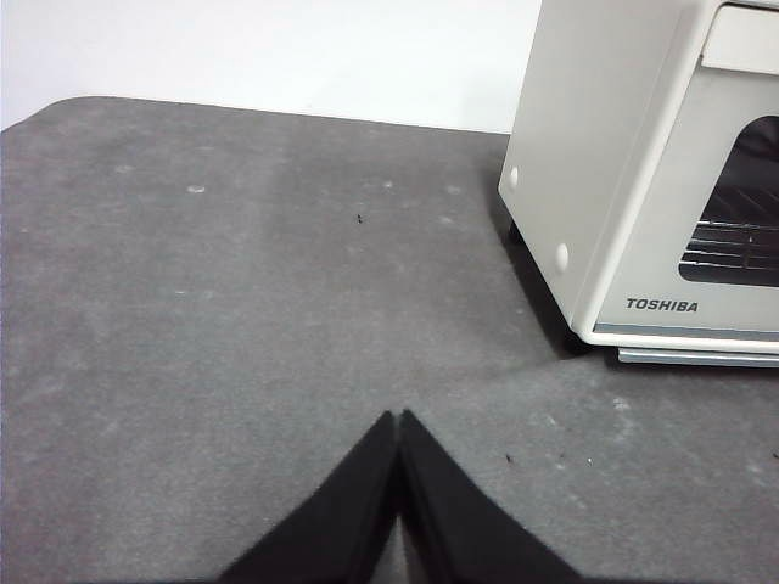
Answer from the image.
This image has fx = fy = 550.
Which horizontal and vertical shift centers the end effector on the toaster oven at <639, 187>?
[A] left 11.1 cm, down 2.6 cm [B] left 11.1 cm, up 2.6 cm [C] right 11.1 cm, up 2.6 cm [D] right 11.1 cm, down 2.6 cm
[C]
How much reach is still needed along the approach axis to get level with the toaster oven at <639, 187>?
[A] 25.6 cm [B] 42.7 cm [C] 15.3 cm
[C]
